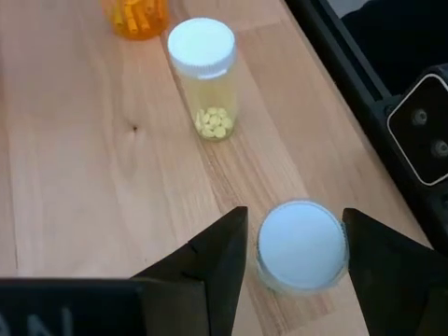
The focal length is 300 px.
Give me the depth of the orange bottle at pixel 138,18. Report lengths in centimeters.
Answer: approximately 18.9 centimeters
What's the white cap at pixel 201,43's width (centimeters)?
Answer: approximately 2.7 centimeters
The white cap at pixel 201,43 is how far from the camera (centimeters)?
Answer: approximately 12.1 centimeters
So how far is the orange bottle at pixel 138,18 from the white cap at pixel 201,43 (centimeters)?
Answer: approximately 9.9 centimeters
